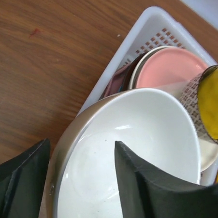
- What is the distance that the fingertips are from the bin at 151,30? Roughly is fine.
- 11 inches
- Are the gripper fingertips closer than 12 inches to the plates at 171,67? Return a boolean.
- true
